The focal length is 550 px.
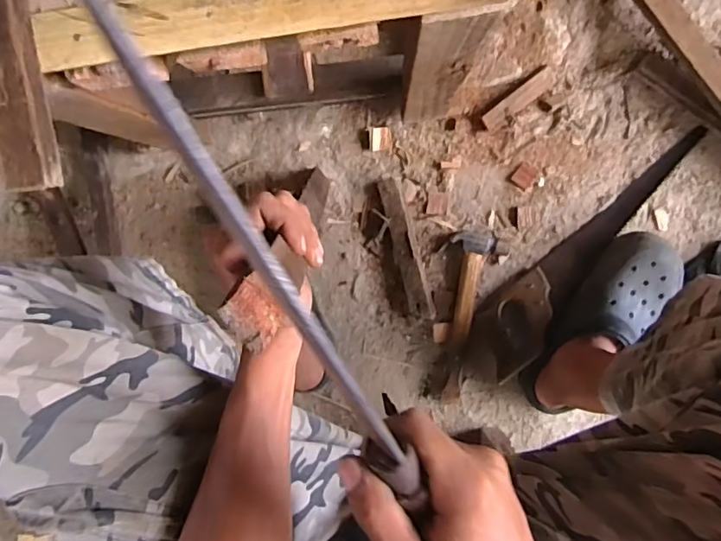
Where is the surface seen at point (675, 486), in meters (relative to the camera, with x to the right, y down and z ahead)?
(0.224, 0.154, 0.394)

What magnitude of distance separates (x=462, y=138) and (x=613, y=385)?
0.376 m

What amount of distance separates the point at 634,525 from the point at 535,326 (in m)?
0.362

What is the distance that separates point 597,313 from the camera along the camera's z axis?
0.703 meters

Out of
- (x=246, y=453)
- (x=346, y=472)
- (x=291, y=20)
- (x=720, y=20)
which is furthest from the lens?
(x=720, y=20)

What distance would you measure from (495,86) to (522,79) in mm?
36

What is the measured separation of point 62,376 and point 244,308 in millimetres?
173

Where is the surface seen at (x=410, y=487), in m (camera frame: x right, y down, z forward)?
(0.024, 0.106, 0.270)

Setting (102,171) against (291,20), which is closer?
(291,20)

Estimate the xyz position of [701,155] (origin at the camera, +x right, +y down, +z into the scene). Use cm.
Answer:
(46.3, -15.7, 75.2)

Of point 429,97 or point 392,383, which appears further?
point 392,383

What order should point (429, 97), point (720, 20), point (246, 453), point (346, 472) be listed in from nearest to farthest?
point (346, 472) → point (246, 453) → point (429, 97) → point (720, 20)

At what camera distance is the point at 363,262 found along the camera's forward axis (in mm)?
795

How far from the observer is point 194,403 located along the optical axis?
1.364ft

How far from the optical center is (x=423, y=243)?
785mm

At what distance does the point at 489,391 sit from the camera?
80.7 centimetres

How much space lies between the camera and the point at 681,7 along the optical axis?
682mm

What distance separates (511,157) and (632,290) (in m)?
0.237

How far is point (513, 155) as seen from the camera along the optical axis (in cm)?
76.8

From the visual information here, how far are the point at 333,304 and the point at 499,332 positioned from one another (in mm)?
238

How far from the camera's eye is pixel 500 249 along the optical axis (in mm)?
753

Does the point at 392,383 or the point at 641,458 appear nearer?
the point at 641,458

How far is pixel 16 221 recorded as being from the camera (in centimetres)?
79.6
